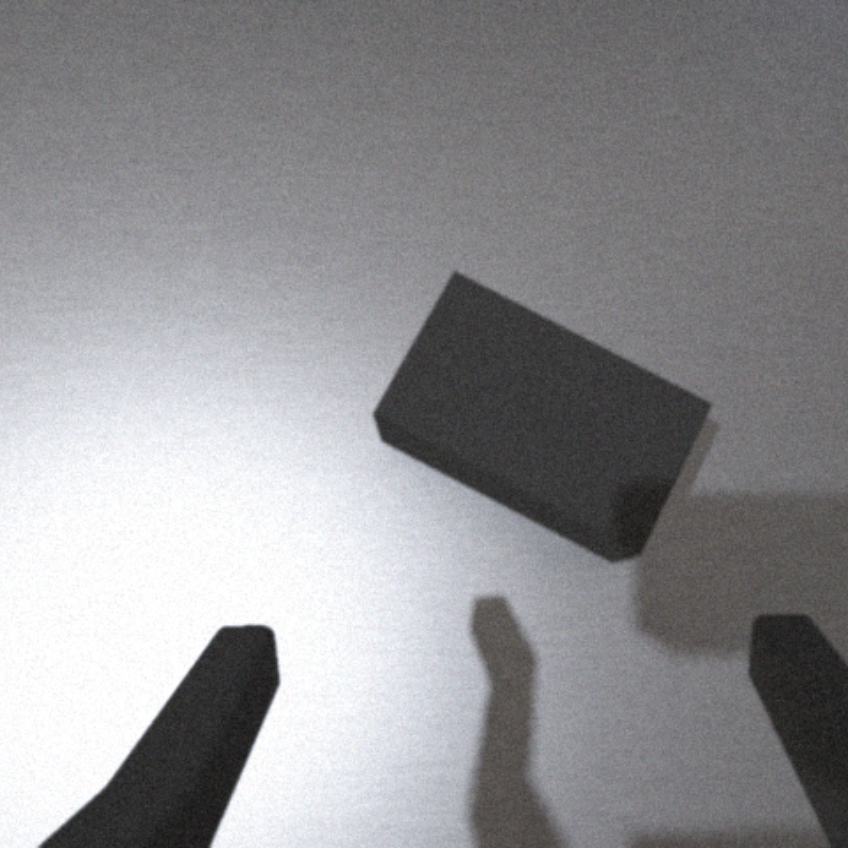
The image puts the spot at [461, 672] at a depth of 21.5 cm.
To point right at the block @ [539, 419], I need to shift 0.7 cm right and 0.5 cm up.
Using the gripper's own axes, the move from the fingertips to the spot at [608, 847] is 2.4 cm right, 9.6 cm down and 7.1 cm forward.
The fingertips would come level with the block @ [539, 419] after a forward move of 8.8 cm.
